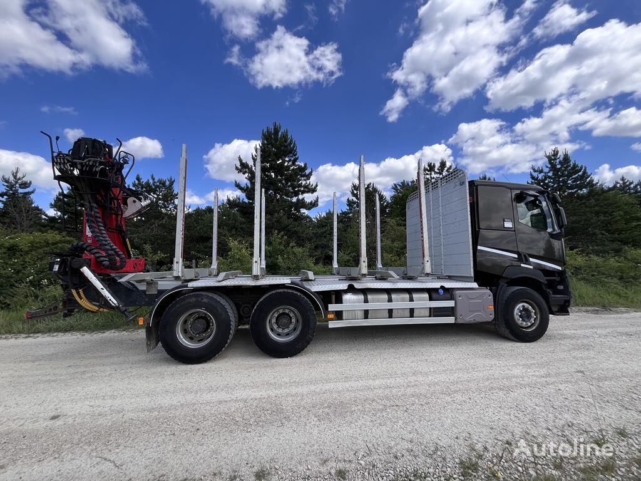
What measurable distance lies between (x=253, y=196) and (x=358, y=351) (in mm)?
14787

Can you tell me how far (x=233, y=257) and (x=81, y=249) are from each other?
23.5 ft

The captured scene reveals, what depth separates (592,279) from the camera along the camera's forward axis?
1216cm

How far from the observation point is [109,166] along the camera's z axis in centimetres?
504

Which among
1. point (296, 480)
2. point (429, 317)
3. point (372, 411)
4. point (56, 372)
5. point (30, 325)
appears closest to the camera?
point (296, 480)

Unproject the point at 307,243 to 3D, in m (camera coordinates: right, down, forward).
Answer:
(-0.79, 0.17, 17.06)

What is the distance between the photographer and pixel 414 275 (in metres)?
6.75

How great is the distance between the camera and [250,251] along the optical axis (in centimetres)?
1228

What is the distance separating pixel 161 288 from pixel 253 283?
4.92ft

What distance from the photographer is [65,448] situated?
2344mm

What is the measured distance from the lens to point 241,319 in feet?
15.7

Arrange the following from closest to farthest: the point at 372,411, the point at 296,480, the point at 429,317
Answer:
the point at 296,480 < the point at 372,411 < the point at 429,317

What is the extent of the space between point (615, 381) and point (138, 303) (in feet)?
21.4

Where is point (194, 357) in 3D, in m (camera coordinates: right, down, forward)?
(-1.79, 1.67, 4.15)

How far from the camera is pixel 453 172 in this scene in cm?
593

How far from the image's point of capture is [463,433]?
2488mm

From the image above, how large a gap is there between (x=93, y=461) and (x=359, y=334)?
4.28m

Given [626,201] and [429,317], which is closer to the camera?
[429,317]

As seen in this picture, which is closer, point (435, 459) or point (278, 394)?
point (435, 459)

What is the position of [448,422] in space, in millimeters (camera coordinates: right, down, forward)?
(1170, 1662, 2652)

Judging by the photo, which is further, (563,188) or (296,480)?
(563,188)

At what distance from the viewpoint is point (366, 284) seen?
4.94m

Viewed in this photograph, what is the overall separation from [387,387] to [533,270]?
4006mm
